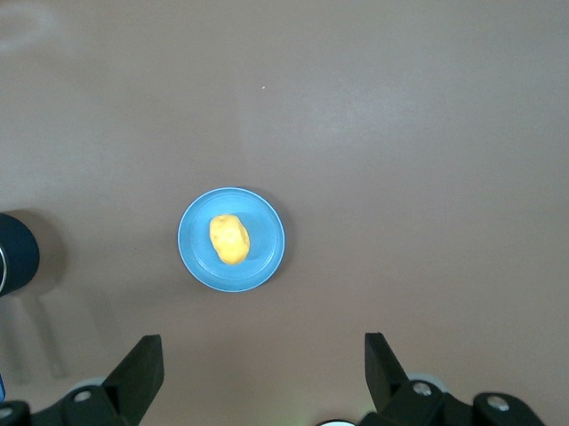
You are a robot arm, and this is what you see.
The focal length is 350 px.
[request] how far the potato from gripper fingers
[reply] 17.1 inches
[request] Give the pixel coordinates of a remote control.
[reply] I can't answer that: there isn't a remote control in the photo.
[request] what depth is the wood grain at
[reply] I don't see the wood grain anywhere in the frame.
